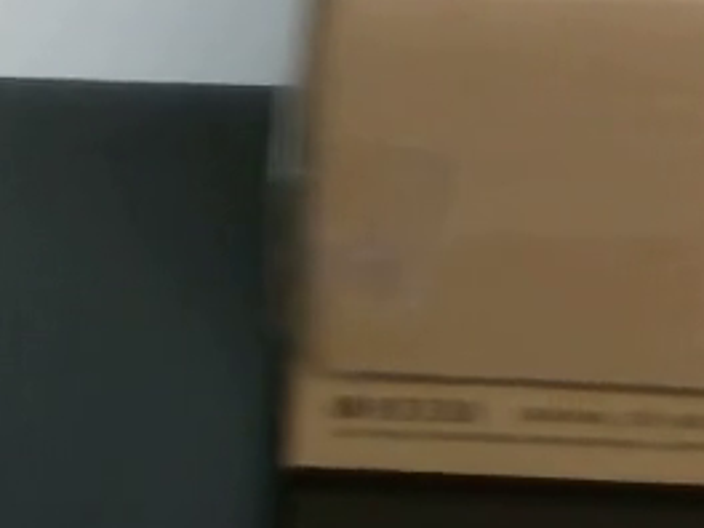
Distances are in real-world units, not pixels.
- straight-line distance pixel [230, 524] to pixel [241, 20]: 23.7 cm
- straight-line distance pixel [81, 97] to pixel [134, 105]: 2.0 cm
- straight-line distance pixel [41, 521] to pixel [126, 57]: 23.8 cm
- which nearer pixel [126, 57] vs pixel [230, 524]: pixel [230, 524]
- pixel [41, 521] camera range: 40.6 cm
